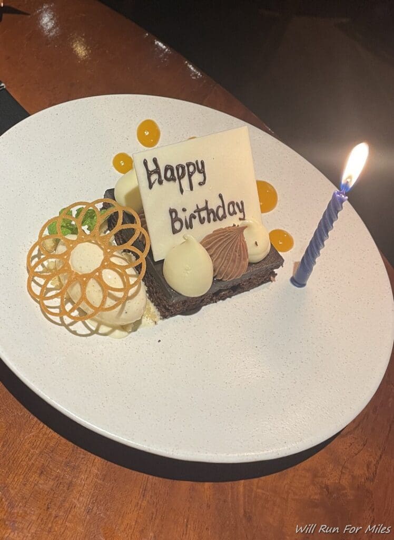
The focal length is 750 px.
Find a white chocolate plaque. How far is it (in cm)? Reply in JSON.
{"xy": [196, 186], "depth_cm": 44.9}
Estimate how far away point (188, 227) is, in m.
0.452
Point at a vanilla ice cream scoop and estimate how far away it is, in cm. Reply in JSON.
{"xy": [111, 277], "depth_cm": 43.0}
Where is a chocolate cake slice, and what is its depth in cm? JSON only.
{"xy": [217, 288], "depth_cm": 46.2}
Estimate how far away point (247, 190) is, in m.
0.467
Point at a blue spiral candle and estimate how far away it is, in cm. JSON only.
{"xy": [330, 215], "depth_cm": 43.8}
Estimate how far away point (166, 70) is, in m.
0.561
